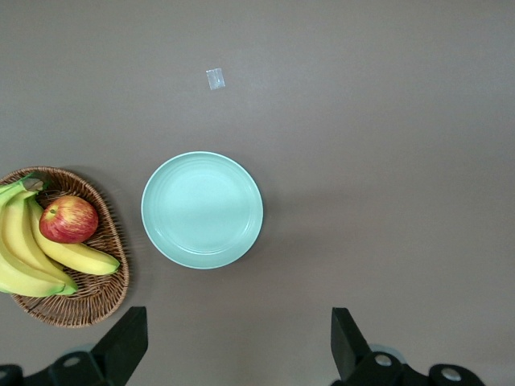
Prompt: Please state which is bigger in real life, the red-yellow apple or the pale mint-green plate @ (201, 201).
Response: The pale mint-green plate.

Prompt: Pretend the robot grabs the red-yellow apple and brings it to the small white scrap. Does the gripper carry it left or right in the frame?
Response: Right.

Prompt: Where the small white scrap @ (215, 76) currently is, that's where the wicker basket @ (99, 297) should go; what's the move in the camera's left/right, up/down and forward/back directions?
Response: Right 20.9 centimeters, up 36.6 centimeters, back 4.7 centimeters.

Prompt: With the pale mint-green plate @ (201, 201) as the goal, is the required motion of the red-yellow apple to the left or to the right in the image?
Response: Right.

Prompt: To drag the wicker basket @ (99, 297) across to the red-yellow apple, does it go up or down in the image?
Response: Up.

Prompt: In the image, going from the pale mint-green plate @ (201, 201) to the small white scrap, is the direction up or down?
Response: Up.

